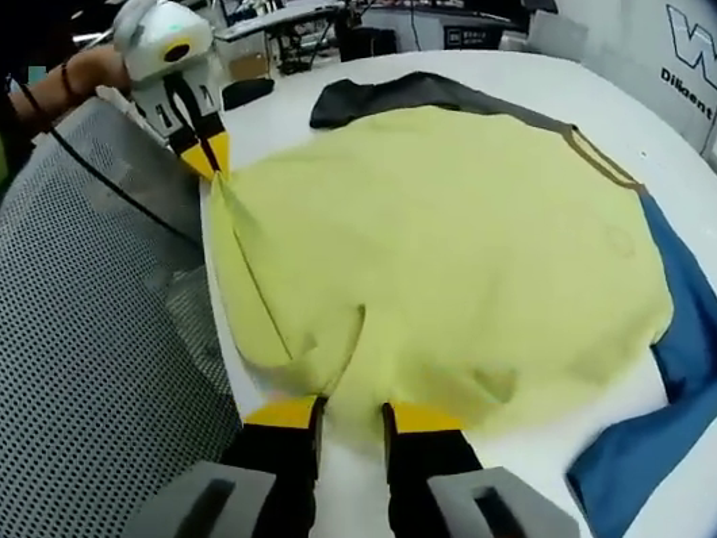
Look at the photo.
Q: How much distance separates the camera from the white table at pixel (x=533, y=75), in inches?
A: Looks like 16.4 in.
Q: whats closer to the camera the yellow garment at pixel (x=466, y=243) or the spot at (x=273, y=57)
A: The yellow garment at pixel (x=466, y=243) is closer to the camera.
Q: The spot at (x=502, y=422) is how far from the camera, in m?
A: The depth is 0.116 m.
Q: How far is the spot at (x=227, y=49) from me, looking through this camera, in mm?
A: Looks like 2641 mm.
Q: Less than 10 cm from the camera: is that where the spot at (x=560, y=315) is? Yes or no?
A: No
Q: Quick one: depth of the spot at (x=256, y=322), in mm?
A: About 158 mm from the camera.
